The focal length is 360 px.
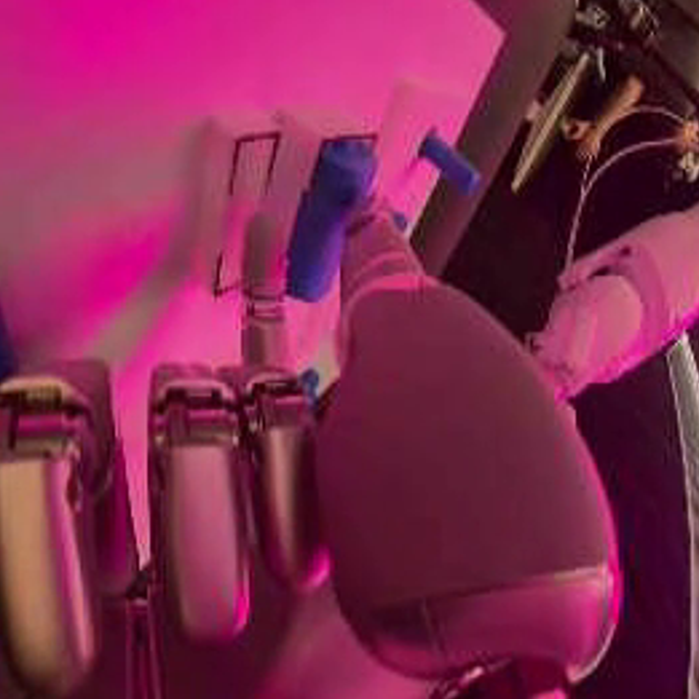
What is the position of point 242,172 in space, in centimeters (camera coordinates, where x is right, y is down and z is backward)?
(-3.4, -4.6, -10.8)

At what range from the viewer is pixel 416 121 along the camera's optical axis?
0.21 metres

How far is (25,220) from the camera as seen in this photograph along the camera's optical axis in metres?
0.07

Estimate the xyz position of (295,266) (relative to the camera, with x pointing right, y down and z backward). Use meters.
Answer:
(-0.023, -0.029, -0.153)

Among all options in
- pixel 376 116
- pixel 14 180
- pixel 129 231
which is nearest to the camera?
pixel 14 180

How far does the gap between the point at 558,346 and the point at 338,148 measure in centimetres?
31.5

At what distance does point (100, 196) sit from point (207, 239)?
0.145 feet

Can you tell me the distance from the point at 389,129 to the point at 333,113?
0.06 m

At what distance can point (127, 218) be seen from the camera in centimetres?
9.4

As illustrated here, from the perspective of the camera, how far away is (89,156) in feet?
0.24

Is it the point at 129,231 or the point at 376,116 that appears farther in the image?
the point at 376,116

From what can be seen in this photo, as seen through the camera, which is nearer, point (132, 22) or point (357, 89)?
point (132, 22)

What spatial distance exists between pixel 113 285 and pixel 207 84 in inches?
2.37

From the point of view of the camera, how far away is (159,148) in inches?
3.55

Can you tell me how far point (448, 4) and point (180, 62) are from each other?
0.16m

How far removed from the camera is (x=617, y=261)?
13.34 inches

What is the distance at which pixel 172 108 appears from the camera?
8.6 centimetres

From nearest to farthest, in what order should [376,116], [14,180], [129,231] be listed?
[14,180] < [129,231] < [376,116]

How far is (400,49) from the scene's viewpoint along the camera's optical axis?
0.501ft

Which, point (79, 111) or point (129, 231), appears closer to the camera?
point (79, 111)

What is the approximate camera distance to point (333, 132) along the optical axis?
0.12 m

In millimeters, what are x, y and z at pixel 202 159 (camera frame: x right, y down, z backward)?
(-48, -50, -106)

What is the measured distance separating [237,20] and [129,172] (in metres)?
0.05
